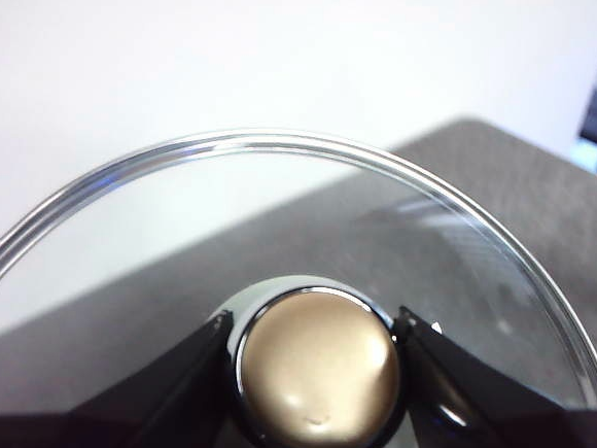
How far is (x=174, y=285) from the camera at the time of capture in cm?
76.3

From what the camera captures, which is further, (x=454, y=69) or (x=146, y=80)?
(x=454, y=69)

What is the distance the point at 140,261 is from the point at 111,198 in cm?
13.8

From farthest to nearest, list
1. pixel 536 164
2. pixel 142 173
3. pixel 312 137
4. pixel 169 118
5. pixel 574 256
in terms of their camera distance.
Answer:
pixel 536 164 → pixel 574 256 → pixel 169 118 → pixel 312 137 → pixel 142 173

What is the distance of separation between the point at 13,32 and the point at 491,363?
2.332 feet

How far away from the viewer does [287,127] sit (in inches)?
33.00

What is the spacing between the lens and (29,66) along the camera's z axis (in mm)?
564

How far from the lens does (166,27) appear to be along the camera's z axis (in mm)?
629

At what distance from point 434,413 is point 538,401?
24mm

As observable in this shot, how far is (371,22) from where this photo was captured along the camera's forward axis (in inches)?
32.20

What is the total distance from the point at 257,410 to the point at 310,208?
804mm

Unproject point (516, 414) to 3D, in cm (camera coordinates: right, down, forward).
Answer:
(3.6, 3.1, 7.5)

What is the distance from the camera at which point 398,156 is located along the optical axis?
1.017m

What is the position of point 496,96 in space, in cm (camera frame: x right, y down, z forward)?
(50.2, -32.4, 117.7)

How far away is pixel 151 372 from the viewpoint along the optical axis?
3.67 inches

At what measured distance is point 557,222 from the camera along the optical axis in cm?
82.8

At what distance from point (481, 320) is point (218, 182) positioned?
0.480 metres

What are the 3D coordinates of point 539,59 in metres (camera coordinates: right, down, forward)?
(0.623, -0.426, 1.198)

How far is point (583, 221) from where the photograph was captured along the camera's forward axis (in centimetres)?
82.7

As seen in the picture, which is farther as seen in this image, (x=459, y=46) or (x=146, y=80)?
(x=459, y=46)

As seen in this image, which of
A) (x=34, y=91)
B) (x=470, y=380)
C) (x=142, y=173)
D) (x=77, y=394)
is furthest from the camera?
(x=77, y=394)

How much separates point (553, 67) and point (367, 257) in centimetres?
89.4

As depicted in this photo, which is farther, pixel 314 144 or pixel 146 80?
pixel 146 80
